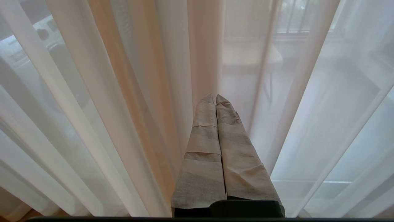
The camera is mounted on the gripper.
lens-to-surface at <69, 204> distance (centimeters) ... 98.6
